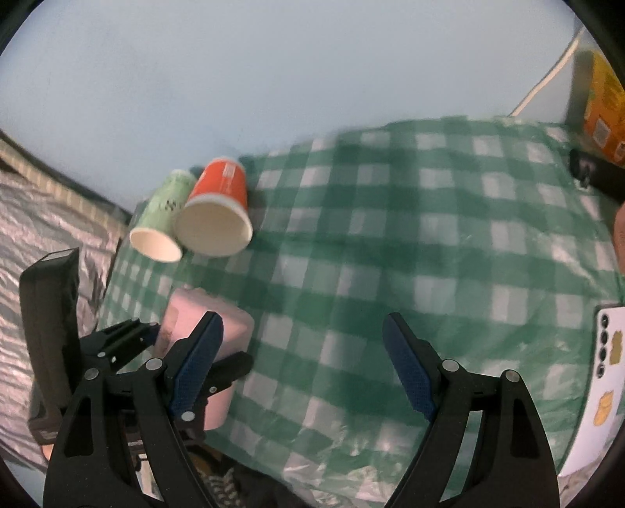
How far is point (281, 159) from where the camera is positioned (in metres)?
0.318

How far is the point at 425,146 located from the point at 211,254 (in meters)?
0.283

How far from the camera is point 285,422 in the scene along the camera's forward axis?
17.8 centimetres

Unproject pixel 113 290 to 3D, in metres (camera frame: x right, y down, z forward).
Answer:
(-0.435, 0.085, 0.425)

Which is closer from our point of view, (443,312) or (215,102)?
(443,312)

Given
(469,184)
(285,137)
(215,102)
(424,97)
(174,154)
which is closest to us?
(469,184)

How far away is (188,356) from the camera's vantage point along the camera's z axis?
7.7cm

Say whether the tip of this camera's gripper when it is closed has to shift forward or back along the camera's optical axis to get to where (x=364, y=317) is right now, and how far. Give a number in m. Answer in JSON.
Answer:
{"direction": "forward", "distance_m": 0.060}

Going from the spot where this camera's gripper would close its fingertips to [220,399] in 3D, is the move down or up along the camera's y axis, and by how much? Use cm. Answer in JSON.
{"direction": "down", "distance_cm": 7.2}

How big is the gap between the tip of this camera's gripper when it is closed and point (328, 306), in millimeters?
82

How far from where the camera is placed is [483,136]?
194mm

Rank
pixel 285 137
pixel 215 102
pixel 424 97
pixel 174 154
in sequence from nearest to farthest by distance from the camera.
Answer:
pixel 424 97 → pixel 215 102 → pixel 285 137 → pixel 174 154

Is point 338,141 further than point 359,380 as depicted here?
Yes

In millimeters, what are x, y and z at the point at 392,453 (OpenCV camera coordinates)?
(69, 154, 130)

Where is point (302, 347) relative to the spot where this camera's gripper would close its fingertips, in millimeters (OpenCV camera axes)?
(-2, 46, 73)

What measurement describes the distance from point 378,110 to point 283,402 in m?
0.333

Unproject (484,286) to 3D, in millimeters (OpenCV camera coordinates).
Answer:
(144, 26, 152)

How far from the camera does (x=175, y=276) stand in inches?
12.71

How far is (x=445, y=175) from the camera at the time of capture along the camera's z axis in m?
0.202

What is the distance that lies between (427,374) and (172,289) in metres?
0.340

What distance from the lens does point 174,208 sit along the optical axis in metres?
0.307

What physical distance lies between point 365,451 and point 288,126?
37.1 cm

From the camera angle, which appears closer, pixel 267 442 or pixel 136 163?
pixel 267 442

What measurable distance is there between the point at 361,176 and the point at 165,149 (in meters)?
0.342

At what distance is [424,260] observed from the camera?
0.605 feet

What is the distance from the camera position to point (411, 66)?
0.179 metres

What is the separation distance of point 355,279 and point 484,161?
7.36 inches
